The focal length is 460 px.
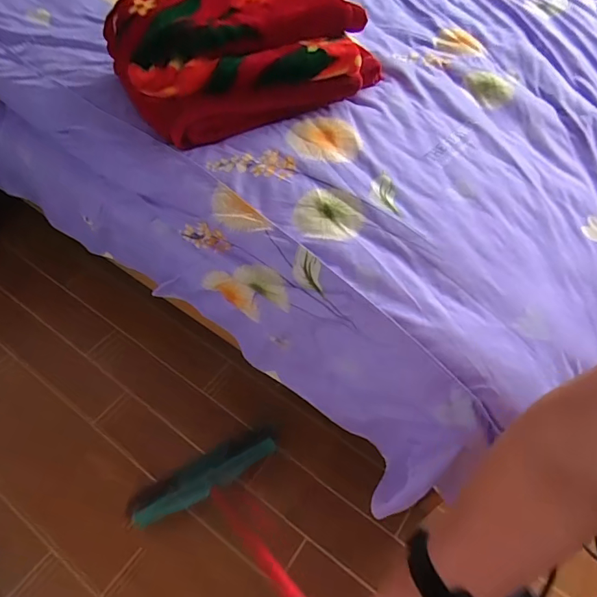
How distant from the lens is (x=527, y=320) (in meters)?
0.763

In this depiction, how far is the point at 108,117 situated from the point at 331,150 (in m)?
0.530

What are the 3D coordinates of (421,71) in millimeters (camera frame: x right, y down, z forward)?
(318, -587, 1194)

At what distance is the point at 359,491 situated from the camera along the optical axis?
44.40 inches

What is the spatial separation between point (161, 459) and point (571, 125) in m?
1.312

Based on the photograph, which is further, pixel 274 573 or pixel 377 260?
pixel 377 260

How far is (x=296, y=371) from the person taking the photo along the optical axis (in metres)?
0.916

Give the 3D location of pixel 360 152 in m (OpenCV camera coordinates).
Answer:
(0.126, -0.297, 0.937)

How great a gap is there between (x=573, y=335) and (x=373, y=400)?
350mm

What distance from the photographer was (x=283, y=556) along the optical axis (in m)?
1.015

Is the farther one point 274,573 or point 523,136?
point 523,136

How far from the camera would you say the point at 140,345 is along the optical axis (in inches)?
53.62

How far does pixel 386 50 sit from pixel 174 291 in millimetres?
873

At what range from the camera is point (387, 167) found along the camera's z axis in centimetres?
91.7

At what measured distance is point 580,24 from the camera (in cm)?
145.3

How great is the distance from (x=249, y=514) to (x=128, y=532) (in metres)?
0.277

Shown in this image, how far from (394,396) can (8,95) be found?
1.207m

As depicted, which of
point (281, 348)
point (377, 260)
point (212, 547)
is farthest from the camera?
point (212, 547)

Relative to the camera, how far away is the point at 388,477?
0.860m

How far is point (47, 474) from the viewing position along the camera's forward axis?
1.093 meters

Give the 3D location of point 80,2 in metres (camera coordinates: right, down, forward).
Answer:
(-0.657, -0.890, 1.358)

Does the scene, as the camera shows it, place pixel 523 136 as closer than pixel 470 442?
No

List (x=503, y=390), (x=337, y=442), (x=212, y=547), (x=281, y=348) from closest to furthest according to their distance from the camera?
(x=503, y=390) < (x=281, y=348) < (x=212, y=547) < (x=337, y=442)
